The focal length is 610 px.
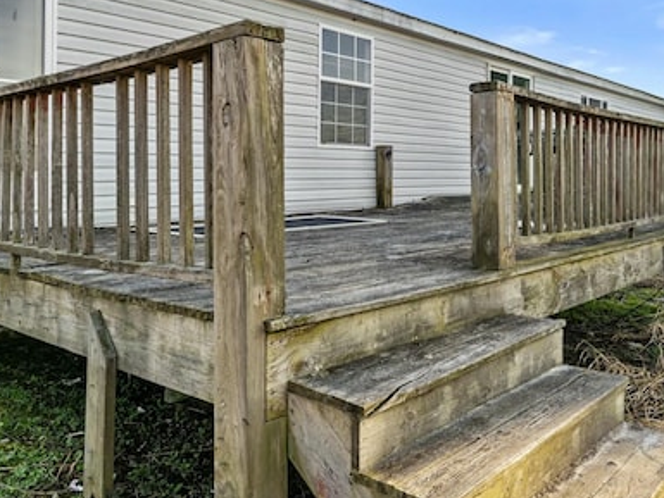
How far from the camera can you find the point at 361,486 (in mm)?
1532

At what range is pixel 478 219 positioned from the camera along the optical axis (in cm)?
256

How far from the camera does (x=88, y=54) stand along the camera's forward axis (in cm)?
519

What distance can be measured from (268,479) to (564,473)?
2.90 ft

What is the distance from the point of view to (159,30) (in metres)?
5.59

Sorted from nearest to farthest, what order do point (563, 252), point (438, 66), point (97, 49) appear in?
point (563, 252) → point (97, 49) → point (438, 66)

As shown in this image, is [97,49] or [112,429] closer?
[112,429]

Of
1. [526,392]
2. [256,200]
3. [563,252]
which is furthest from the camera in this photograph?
[563,252]

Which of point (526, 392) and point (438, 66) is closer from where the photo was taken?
point (526, 392)

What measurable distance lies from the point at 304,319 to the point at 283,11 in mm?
5504

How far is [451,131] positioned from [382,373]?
755 cm

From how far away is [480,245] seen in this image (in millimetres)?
2552

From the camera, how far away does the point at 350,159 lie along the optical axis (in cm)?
738

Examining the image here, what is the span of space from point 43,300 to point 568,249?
2.62 m

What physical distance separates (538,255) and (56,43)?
4104 millimetres

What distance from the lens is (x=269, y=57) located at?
1.61 m

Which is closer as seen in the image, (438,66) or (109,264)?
(109,264)

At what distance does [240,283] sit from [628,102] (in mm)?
13089

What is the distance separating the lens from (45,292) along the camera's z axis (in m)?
2.79

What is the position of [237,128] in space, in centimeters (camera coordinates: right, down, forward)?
(-24, -31, 160)

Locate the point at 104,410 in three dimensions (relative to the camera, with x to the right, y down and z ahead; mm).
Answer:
(-813, 584, 2294)

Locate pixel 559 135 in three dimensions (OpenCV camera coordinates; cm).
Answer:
(112, -56, 289)

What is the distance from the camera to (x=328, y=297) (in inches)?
81.9
